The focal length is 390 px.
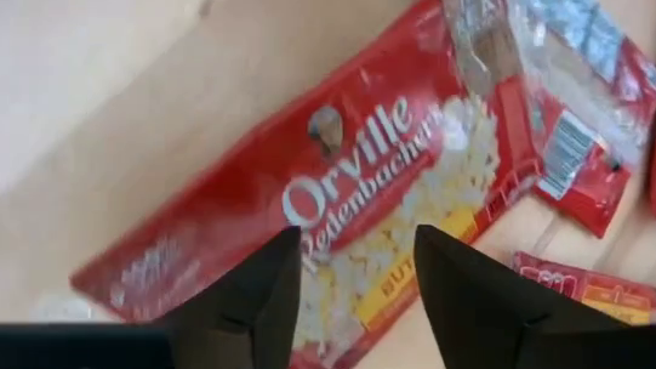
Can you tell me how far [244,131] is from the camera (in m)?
0.143

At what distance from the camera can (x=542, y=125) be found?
18.6cm

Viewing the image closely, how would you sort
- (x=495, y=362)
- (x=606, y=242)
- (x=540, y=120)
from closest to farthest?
(x=495, y=362), (x=540, y=120), (x=606, y=242)

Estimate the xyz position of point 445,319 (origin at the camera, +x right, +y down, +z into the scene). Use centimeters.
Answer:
(2.6, 2.9, 8.6)

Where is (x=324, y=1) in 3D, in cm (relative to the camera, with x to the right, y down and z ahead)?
(-0.2, -7.2, 15.3)

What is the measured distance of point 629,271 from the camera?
0.241 metres

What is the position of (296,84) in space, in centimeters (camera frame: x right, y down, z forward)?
(-1.2, -3.8, 15.0)

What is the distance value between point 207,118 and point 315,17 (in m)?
0.058

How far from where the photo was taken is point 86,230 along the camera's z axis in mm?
123

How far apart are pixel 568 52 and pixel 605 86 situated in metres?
0.032

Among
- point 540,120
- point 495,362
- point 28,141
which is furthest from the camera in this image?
point 540,120

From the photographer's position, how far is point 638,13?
23.7cm

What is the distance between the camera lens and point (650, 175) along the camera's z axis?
243mm

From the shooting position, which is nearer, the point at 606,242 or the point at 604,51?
the point at 604,51

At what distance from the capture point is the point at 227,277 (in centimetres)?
7.4

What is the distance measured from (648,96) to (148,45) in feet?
0.836

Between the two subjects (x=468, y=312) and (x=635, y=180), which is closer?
(x=468, y=312)

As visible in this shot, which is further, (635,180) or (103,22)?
(635,180)

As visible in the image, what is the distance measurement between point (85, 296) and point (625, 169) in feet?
0.853

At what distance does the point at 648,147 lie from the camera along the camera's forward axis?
24.1cm

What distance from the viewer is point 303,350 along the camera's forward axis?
138mm
